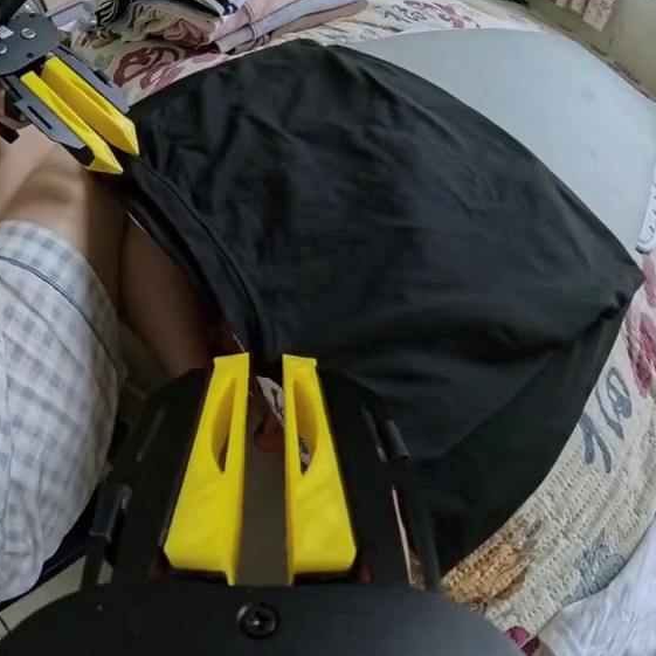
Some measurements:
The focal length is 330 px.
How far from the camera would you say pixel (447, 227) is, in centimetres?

Around 26.2 centimetres.

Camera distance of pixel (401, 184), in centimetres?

Roughly 27.5 centimetres.

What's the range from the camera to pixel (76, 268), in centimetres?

25.7 centimetres or so.

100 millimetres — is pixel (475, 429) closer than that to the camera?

No.

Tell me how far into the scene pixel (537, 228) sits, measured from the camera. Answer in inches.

Somewhere near 10.9 inches.

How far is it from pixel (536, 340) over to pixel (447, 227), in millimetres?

My estimate is 111 millimetres.

